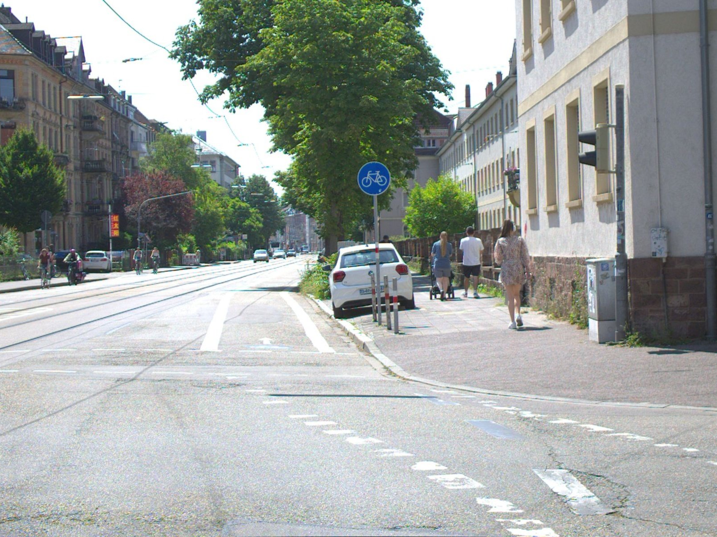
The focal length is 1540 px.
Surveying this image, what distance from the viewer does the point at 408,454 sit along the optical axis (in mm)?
10856

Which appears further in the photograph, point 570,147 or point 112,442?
point 570,147

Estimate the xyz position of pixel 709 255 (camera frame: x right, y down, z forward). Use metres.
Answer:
(4.37, -0.17, 19.09)

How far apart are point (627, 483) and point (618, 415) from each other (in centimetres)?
423

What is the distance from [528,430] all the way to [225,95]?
163 feet

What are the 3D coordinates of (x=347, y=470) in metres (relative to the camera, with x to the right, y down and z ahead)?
(-0.07, 1.34, 10.18)

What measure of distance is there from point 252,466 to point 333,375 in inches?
318

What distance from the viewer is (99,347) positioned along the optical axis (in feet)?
74.0

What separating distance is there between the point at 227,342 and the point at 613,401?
9.76 metres

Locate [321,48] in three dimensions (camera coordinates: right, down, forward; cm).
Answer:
(-111, -669, 4680)

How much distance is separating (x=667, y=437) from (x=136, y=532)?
208 inches

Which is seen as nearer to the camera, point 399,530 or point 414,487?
point 399,530

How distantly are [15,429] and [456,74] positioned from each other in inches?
1876

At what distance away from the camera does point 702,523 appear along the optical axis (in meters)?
8.44

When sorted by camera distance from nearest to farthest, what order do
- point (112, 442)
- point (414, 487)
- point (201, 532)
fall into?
point (201, 532) → point (414, 487) → point (112, 442)

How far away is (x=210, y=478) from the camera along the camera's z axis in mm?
9902

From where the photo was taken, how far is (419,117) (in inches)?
1942

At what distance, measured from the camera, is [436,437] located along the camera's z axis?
11788 mm

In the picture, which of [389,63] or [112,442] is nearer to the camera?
[112,442]

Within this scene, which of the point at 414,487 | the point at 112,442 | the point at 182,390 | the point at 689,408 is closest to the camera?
the point at 414,487

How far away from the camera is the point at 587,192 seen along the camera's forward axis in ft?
80.8

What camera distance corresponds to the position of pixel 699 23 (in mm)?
19017

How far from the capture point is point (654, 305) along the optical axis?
63.2 ft
